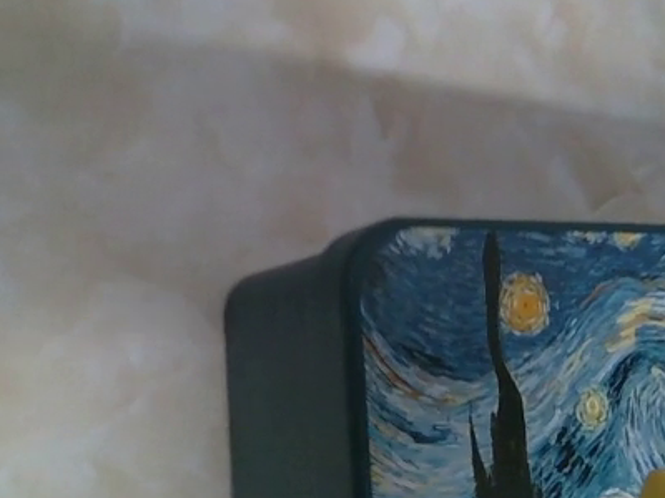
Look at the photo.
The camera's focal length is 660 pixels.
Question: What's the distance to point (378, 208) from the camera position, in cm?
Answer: 20.9 centimeters, roughly.

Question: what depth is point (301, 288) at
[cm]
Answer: It's roughly 13.7 centimeters from the lens.

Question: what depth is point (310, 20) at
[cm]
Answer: Approximately 20.7 centimeters.

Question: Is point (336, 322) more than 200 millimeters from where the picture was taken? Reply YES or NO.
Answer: NO

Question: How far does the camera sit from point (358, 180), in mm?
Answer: 207 millimeters, roughly.

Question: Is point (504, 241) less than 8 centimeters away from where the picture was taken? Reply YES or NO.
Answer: NO

